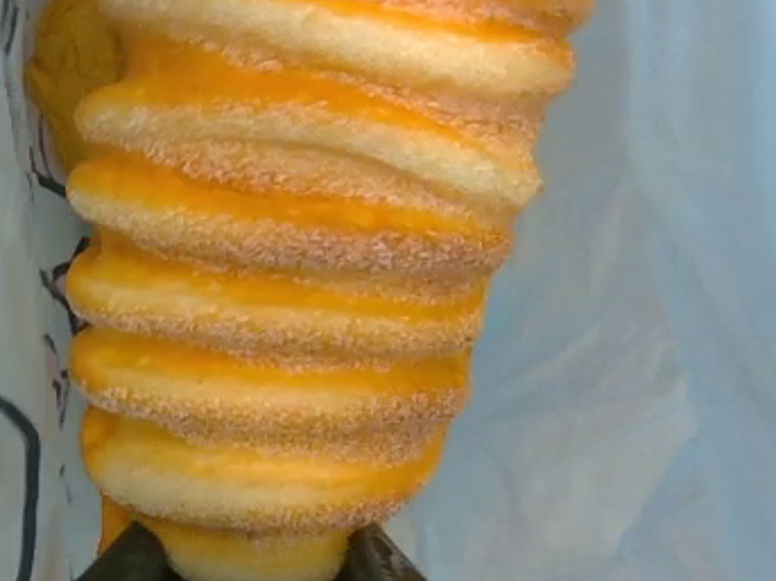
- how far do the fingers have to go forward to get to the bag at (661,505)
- 12.4 cm.
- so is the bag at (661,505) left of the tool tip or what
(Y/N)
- N.
